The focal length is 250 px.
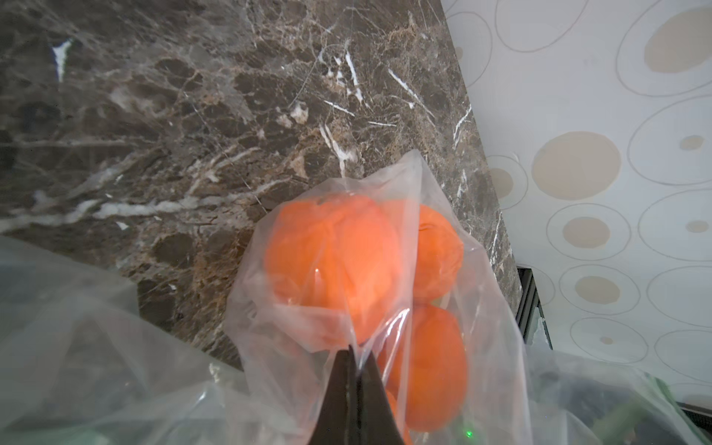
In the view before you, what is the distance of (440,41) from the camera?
1.080 ft

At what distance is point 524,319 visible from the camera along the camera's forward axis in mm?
451

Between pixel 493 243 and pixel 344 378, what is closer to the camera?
pixel 344 378

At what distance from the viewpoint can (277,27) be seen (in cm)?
16.9

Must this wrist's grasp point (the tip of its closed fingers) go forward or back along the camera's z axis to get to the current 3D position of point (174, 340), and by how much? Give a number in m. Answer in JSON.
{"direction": "forward", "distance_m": 0.021}

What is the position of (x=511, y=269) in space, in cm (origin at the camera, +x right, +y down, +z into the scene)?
(27.5, 7.8, 43.2)

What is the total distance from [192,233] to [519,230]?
545mm

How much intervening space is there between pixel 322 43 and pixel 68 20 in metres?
0.140

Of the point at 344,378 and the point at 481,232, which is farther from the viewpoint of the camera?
the point at 481,232

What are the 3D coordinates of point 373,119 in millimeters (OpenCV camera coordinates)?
(18, -86, 226)

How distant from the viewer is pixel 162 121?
12.2 centimetres

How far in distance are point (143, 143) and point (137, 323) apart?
76 millimetres

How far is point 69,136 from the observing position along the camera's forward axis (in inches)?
3.96

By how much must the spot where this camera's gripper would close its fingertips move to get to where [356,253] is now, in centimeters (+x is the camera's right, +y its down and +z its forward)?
(0.1, -3.8, 1.0)

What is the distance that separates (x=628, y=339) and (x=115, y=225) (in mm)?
730

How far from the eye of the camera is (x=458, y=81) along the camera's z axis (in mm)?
355

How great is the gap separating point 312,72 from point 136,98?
0.362 ft

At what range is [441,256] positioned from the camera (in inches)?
6.45

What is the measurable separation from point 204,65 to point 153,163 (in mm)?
59

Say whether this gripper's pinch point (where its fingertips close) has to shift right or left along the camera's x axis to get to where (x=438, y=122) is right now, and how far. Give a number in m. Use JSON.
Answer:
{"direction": "right", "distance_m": 0.104}

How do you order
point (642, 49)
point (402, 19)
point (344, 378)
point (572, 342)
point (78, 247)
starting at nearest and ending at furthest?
point (344, 378), point (78, 247), point (402, 19), point (642, 49), point (572, 342)

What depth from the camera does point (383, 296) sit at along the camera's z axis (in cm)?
10.6

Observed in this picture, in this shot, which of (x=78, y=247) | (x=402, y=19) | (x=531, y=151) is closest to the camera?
(x=78, y=247)

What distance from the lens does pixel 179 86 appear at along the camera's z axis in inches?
5.02

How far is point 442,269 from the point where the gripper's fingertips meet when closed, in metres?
0.093

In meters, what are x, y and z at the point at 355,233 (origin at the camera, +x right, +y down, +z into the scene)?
(0.001, 0.005, 0.109)

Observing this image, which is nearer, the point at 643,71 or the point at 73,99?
the point at 73,99
